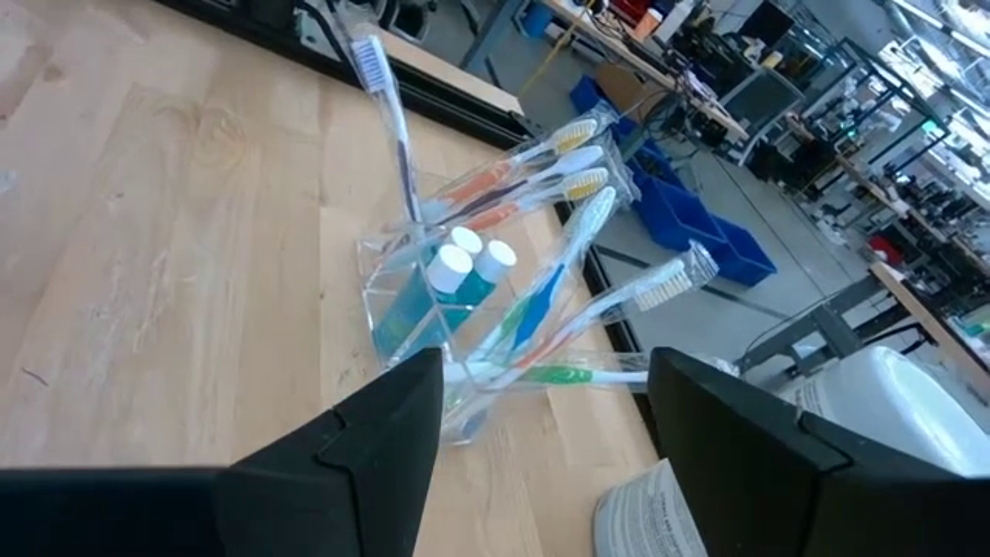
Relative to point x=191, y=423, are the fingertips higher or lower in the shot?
The fingertips are higher in the shot.
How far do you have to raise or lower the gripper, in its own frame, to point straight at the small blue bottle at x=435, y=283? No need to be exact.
It's 5 cm down.
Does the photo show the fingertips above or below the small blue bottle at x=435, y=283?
In the photo, the fingertips are below the small blue bottle at x=435, y=283.
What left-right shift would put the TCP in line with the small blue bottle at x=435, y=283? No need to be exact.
Something like 5 cm to the left.
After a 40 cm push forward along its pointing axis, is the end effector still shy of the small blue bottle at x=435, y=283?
no
